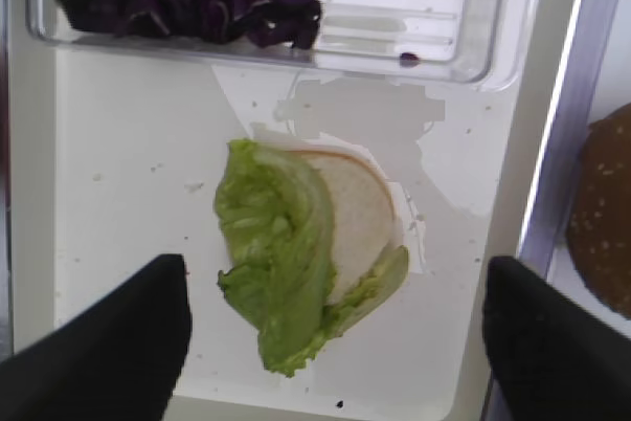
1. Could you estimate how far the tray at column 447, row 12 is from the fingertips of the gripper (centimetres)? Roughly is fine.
17 centimeters
